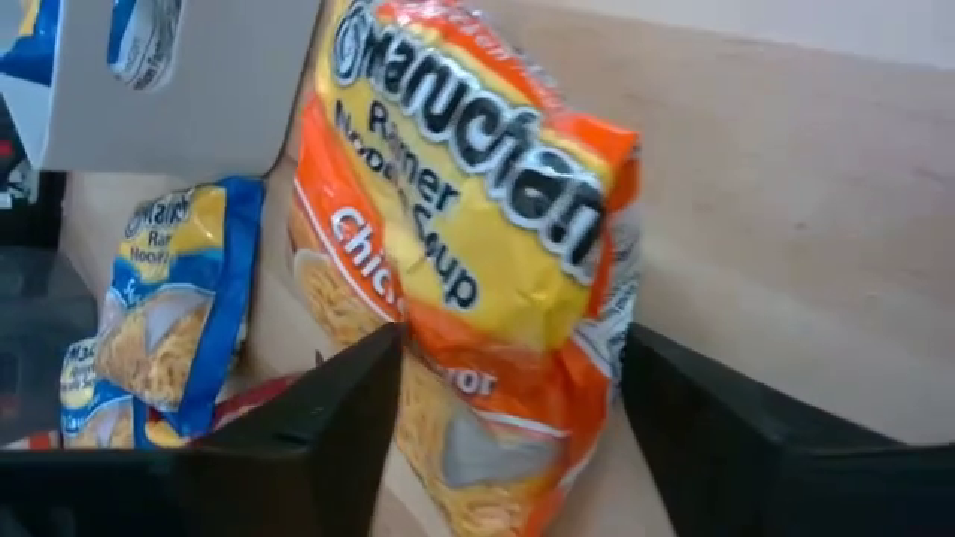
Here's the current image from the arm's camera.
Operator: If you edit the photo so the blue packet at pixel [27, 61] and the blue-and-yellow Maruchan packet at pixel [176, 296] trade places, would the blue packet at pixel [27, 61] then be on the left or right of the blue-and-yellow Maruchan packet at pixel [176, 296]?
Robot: right
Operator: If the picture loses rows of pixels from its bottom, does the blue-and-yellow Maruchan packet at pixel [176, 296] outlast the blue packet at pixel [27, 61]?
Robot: no
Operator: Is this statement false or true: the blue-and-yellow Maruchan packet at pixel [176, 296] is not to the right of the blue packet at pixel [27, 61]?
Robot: false
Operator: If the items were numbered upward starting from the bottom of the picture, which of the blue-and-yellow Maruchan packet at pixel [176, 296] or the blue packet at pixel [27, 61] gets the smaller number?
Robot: the blue-and-yellow Maruchan packet
